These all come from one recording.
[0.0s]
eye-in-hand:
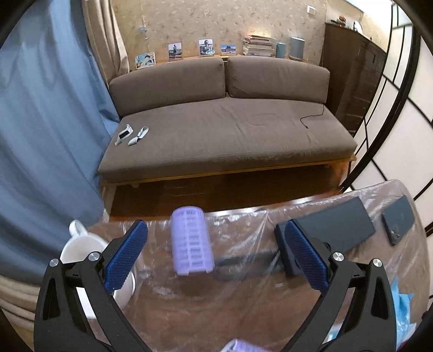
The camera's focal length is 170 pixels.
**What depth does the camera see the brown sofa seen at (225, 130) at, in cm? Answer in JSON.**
{"result_cm": 99.6}

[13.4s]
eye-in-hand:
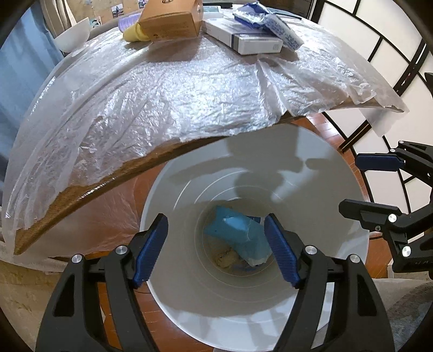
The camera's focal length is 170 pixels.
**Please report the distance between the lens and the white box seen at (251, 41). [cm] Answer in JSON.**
{"result_cm": 10.9}

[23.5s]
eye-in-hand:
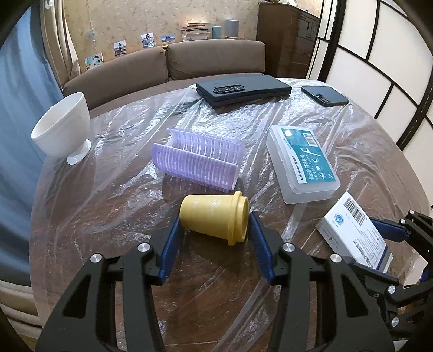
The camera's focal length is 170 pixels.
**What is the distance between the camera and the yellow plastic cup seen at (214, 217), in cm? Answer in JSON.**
{"result_cm": 9.9}

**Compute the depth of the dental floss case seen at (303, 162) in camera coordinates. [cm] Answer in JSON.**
{"result_cm": 13.4}

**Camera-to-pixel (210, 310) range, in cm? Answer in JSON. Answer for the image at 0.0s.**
{"result_cm": 13.8}

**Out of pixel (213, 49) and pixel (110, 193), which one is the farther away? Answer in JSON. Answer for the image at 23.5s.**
{"result": "pixel (213, 49)"}

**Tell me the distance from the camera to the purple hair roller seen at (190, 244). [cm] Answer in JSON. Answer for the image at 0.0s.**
{"result_cm": 15.5}

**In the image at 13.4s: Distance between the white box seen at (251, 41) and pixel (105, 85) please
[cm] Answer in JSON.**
{"result_cm": 13.8}

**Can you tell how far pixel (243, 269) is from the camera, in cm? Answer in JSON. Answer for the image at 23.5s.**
{"result_cm": 10.7}

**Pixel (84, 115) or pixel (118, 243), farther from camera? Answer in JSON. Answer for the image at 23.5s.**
{"result": "pixel (84, 115)"}

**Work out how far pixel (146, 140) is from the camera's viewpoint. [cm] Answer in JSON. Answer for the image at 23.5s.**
{"result_cm": 18.2}

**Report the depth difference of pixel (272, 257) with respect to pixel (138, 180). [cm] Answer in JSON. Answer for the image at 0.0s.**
{"result_cm": -80.6}

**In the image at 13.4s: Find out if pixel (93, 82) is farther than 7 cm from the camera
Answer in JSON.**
{"result": true}

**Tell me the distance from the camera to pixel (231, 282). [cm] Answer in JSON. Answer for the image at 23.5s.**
{"result_cm": 10.1}

